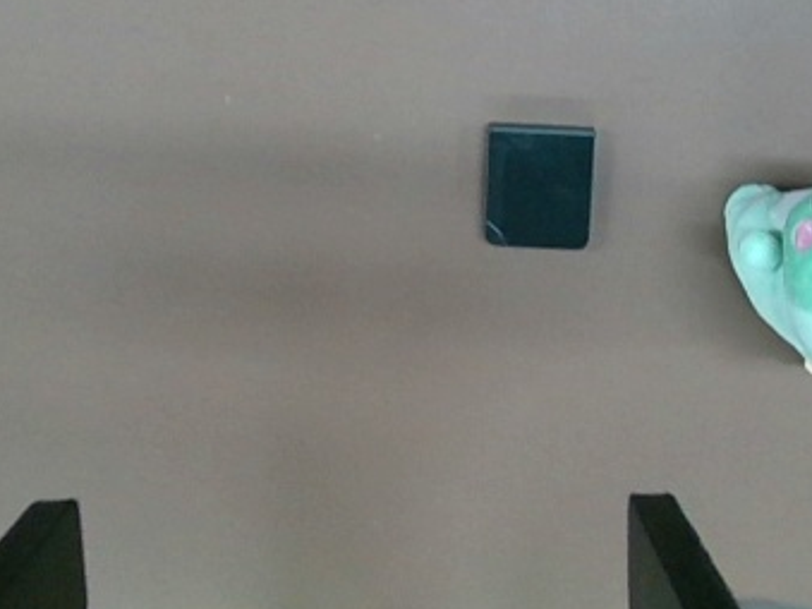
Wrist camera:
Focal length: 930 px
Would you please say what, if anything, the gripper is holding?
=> Nothing; it's empty.
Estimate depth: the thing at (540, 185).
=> About 62.9 cm
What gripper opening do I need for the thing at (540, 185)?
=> About 7.2 cm
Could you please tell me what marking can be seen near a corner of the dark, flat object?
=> There is a thin, pale curved line across its lower-left corner.
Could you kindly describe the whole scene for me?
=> A plain greyish-brown surface is seen from above, with a dark, nearly square flat object in the upper part of the view. A mint-green object with a pink spot is partly cut off at the right edge. Two dark gripper fingers, spread apart, show at the bottom corners.
